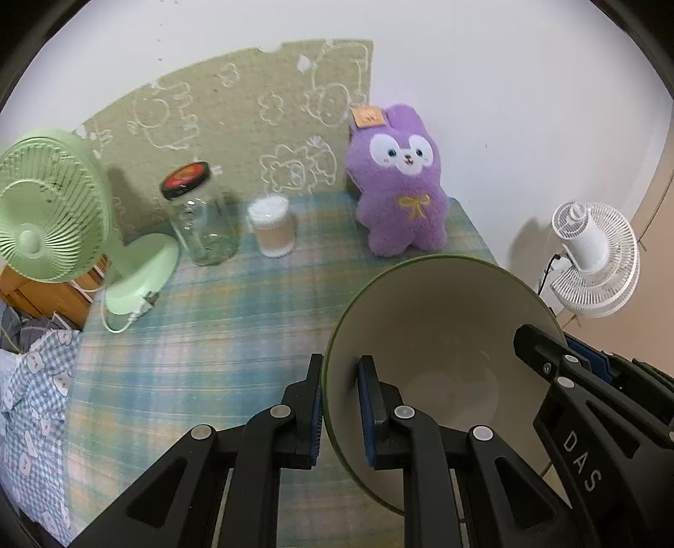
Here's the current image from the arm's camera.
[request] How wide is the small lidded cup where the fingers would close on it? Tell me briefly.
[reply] Something like 0.056 metres.
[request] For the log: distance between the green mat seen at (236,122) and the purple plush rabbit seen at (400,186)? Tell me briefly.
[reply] Approximately 0.261 metres.
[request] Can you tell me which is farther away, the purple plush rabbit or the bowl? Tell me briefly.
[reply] The purple plush rabbit is the farther one.
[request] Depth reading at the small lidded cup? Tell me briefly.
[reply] Roughly 0.314 metres.
